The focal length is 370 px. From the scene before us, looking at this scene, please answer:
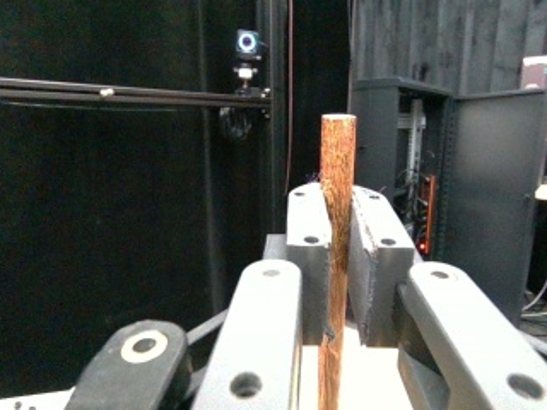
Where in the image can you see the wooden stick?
[335, 248]

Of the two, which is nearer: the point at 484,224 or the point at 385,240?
the point at 385,240

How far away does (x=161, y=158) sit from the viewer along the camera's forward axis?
3.862ft

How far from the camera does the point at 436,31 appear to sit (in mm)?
1873

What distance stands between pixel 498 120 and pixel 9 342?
181.0cm

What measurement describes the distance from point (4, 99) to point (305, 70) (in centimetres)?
95.2

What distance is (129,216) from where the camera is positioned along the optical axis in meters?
1.109

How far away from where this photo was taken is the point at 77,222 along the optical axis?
39.50 inches

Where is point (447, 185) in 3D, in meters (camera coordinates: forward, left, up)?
(1.862, -0.903, 0.102)

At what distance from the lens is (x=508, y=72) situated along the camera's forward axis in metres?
1.671

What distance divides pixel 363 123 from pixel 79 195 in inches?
42.22

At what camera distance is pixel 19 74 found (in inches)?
34.96

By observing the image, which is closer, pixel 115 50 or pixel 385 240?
pixel 385 240

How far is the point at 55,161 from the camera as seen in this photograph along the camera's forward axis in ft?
3.129

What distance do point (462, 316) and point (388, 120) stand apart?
1.510 m

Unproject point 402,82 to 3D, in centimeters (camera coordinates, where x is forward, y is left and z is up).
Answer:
(142.3, -50.9, 48.1)

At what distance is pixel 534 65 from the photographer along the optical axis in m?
1.425

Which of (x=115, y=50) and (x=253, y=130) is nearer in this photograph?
(x=115, y=50)
